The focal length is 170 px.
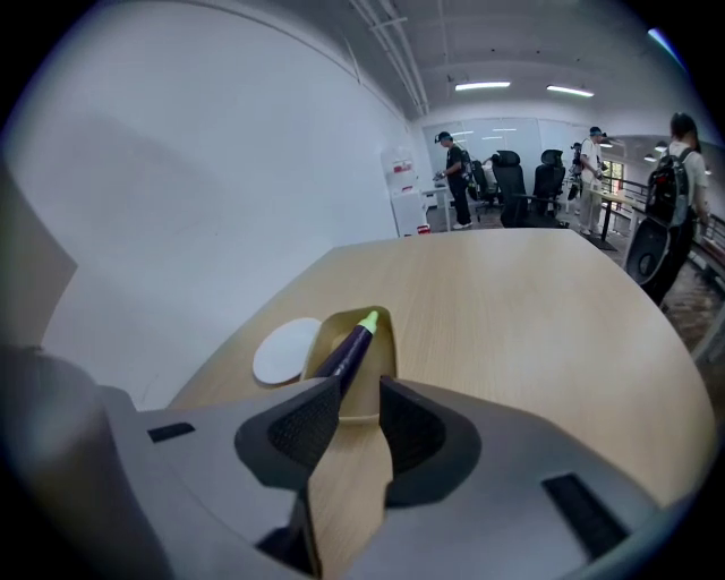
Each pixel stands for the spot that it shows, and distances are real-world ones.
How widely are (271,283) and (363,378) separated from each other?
18.27 inches

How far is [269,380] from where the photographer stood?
0.241 meters

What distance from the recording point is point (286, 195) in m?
0.568

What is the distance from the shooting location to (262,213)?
0.491 metres

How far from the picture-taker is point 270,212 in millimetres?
516

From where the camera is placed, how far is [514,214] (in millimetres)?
1206

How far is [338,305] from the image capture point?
0.388m

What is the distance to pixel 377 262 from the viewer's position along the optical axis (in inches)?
20.76

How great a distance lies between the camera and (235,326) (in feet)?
1.382

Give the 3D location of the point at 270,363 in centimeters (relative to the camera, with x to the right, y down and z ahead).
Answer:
(-16.9, 13.3, 27.6)

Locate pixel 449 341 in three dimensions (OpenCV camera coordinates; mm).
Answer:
(125, 75, 228)

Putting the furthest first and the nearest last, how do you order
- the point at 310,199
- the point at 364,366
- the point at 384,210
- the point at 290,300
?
the point at 384,210, the point at 310,199, the point at 290,300, the point at 364,366

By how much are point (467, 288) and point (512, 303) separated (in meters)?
0.089

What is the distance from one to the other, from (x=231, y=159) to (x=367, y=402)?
699mm

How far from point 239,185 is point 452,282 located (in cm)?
65.0

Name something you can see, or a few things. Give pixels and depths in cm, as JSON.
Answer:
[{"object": "eggplant", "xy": [346, 349], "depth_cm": 21.0}, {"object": "dish", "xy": [385, 340], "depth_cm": 25.7}]

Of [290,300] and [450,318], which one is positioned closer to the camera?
[450,318]

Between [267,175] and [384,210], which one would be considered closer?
[267,175]
